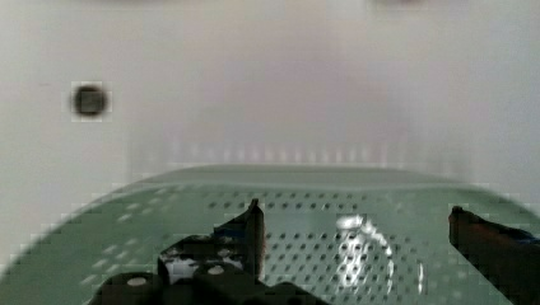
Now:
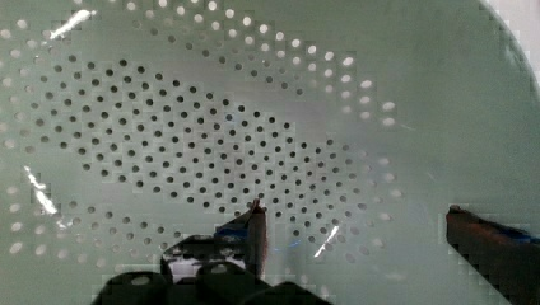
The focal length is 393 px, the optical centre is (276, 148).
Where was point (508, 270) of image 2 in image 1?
on the gripper
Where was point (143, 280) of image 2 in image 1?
on the gripper
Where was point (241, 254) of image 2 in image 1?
on the gripper
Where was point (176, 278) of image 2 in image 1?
on the gripper
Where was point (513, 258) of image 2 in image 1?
on the gripper
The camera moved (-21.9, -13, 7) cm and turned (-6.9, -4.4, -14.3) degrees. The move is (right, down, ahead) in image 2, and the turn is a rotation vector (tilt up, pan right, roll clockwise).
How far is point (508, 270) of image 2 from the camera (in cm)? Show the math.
Match in image 1: it moves with the camera, so can't triangulate
Depth ≈ 12.9 cm
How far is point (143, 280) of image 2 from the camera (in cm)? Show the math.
Match in image 1: it moves with the camera, so can't triangulate
Depth ≈ 9.7 cm
